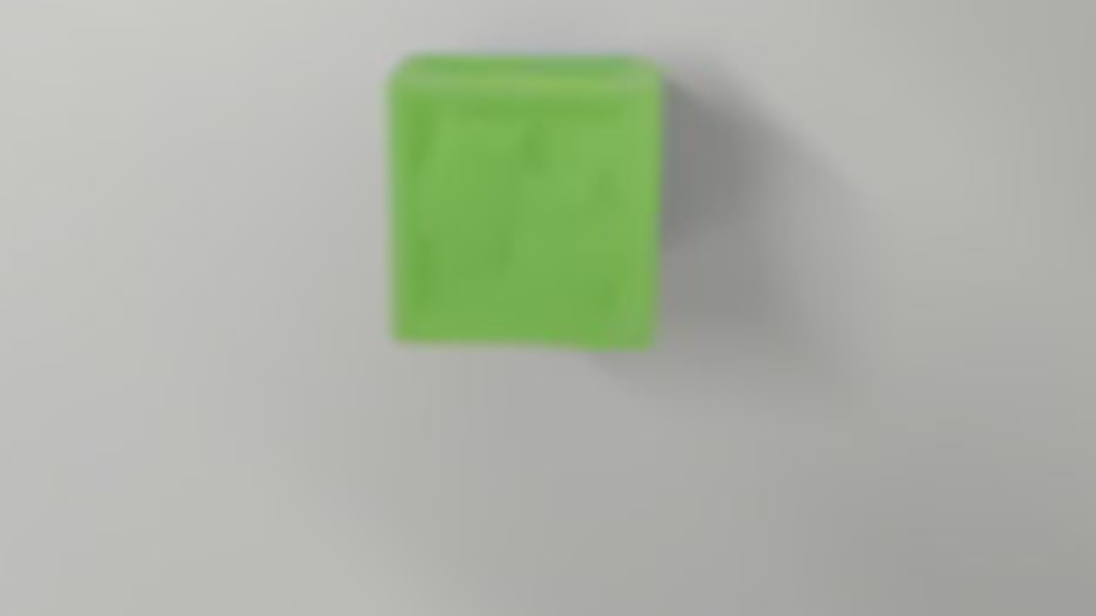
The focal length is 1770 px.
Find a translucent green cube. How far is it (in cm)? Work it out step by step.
Pixel: (523, 155)
Edges: (394, 198), (660, 206)
Apparent size = √((660 − 394)² + (206 − 198)²) = 266 px
Actual size ≈ 5.4 cm
Depth = focal length × actual size ÷ apparent size = 1770 × 5.4 ÷ 266 = 35.9 cm
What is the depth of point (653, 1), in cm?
44.7
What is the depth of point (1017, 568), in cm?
48.7
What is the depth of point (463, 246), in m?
0.358
